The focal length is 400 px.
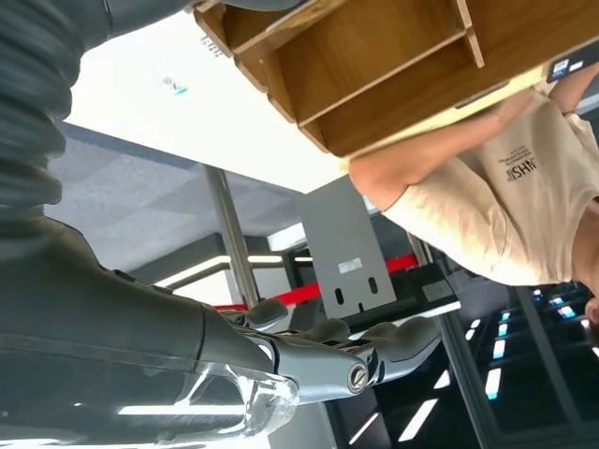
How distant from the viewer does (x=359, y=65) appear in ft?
0.695

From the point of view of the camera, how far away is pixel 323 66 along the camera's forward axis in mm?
222

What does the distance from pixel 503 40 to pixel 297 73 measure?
111 mm

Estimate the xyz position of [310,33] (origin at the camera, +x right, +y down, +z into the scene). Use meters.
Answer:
(0.006, -0.108, 0.227)

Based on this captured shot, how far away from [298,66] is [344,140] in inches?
1.97

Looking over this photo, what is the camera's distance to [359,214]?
1.157 meters

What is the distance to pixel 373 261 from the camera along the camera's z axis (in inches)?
43.72

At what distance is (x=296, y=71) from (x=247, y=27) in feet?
0.167

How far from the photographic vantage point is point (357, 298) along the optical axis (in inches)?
43.18

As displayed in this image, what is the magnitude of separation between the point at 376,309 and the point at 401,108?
90.7cm

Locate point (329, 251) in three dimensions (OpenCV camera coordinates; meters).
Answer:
(0.090, 0.077, 1.156)

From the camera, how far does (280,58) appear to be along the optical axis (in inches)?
9.30

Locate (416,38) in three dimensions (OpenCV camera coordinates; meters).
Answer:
(0.059, -0.093, 0.198)

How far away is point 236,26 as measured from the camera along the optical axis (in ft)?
0.617

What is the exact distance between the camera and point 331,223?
3.855ft

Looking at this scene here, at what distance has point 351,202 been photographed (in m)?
1.173

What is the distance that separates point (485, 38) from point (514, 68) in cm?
2.4

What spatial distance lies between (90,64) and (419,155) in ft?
1.407
